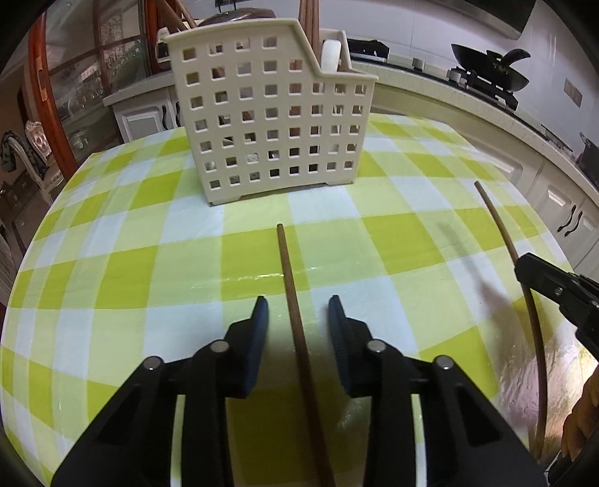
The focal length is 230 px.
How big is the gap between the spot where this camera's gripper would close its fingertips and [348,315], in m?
0.03

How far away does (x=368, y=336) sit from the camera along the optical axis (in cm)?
8.7

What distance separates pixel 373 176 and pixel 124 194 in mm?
286

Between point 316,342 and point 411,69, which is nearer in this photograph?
point 316,342

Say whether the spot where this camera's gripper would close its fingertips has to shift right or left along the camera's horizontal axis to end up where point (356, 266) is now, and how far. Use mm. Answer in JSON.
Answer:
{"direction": "right", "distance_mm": 40}

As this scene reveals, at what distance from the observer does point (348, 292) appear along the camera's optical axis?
14.3 cm

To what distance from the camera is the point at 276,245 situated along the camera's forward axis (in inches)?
6.54

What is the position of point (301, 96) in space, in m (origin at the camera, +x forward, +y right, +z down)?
(0.137, 0.002, -0.104)

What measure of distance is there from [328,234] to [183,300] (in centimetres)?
11.5

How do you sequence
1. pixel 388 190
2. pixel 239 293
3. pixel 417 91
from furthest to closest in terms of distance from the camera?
1. pixel 417 91
2. pixel 388 190
3. pixel 239 293

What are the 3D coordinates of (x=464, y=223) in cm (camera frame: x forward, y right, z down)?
(18.8, 16.6, -2.3)

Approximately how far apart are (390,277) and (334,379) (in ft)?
0.26

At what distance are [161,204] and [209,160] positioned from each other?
0.08 meters

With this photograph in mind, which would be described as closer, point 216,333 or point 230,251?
point 216,333

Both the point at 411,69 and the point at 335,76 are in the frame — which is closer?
the point at 335,76

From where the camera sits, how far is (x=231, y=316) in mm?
131

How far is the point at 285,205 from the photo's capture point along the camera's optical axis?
194mm

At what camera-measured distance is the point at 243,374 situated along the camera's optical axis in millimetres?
68

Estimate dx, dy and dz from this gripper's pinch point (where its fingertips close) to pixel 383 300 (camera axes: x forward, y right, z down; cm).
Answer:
(0.8, 5.5, 0.0)

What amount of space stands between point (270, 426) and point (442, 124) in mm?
576

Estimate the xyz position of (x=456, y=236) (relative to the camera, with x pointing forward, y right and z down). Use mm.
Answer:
(176, 143, -9)

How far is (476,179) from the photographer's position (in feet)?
0.82

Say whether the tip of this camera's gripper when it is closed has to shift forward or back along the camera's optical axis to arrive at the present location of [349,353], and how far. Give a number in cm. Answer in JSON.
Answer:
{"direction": "back", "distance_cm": 5.3}

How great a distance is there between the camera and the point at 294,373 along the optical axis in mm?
111

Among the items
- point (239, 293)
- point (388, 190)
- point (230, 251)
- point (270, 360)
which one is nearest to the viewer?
point (270, 360)

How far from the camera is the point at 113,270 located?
0.15 metres

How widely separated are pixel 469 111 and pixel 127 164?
0.66m
